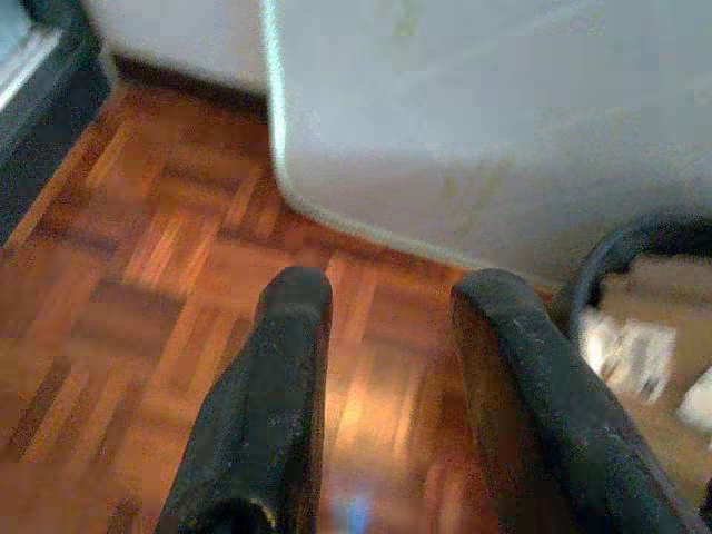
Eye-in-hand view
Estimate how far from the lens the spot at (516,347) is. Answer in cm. 6.9
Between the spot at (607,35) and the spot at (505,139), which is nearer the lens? spot at (607,35)
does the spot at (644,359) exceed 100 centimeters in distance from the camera no
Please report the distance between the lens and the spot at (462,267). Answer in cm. 67.9
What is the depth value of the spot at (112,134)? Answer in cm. 72.2
